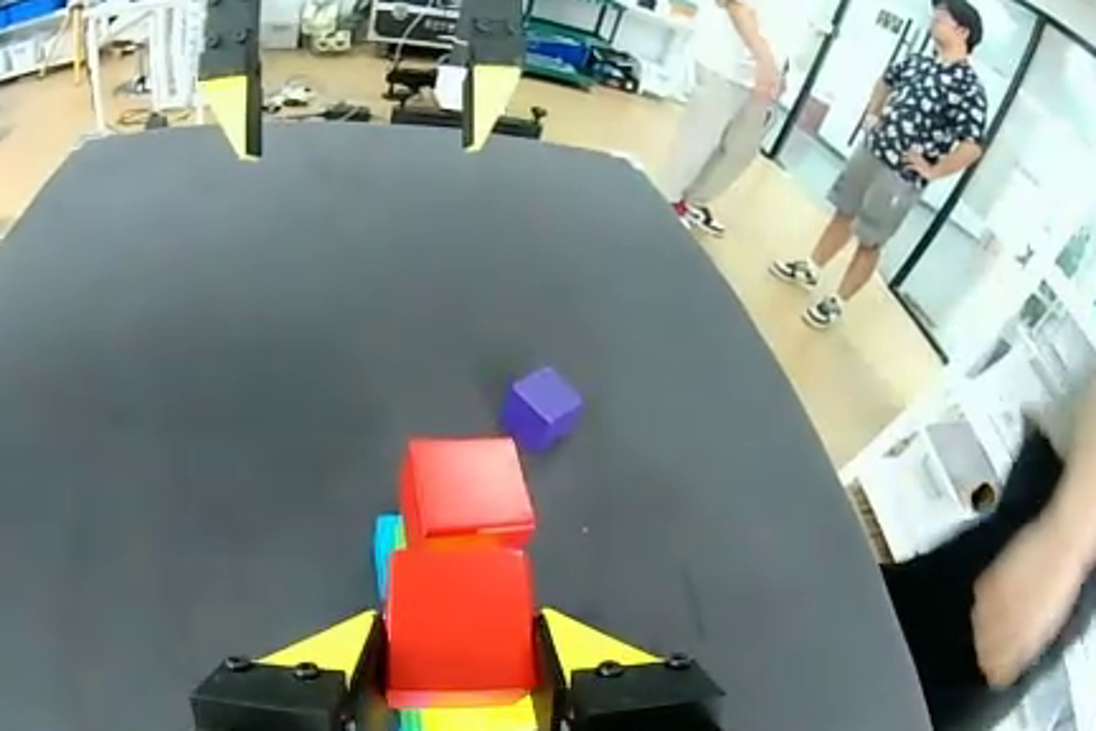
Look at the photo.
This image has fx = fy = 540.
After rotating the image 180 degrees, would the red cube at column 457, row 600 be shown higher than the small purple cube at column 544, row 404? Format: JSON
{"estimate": "yes"}
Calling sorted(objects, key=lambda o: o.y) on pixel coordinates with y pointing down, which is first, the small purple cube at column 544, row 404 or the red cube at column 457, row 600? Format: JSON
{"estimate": "the small purple cube"}
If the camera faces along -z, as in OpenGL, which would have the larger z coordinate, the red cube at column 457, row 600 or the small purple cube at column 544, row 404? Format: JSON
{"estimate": "the red cube"}
